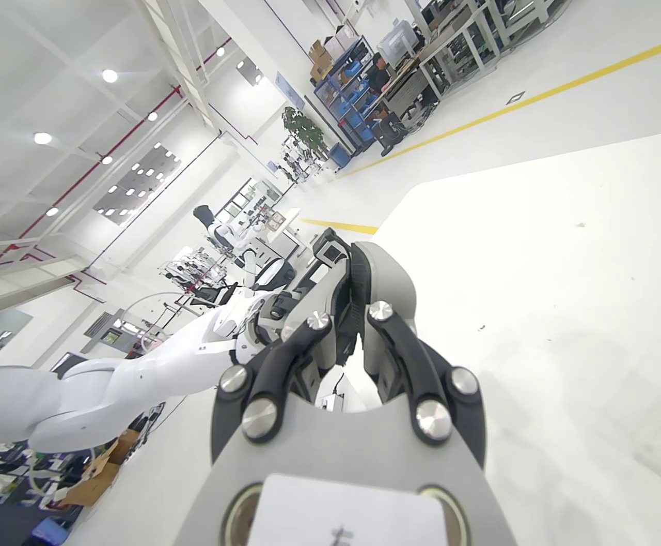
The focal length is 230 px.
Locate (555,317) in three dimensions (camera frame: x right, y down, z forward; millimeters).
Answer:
(256, 78, 287)

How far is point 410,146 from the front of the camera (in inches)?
127.36

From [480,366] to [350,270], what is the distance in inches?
11.58

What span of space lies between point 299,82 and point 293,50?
0.474m

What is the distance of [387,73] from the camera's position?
3.733 metres

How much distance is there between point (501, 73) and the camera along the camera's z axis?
259.4 cm

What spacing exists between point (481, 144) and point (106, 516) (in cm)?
533.1

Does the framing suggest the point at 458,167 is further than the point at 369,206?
No

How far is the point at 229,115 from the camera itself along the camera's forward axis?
5.803 meters

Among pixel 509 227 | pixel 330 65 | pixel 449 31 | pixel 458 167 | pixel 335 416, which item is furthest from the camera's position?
pixel 330 65

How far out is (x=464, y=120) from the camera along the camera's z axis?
253.0cm

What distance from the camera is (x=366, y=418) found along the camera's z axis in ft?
0.206

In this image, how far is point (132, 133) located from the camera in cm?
525.5

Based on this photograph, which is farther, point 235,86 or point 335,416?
point 235,86

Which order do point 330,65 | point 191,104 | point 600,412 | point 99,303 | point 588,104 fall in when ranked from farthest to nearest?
point 191,104 > point 99,303 > point 330,65 > point 588,104 > point 600,412

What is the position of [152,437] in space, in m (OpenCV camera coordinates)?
(-2.510, 2.305, 2.920)

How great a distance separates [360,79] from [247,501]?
5146 millimetres

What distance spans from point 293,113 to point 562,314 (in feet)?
18.329

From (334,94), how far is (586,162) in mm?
4745

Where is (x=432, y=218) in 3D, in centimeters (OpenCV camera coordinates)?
(21.7, -9.8, 60.8)

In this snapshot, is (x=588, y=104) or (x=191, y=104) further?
(x=191, y=104)

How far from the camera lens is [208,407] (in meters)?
2.358

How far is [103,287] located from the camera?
5.169m
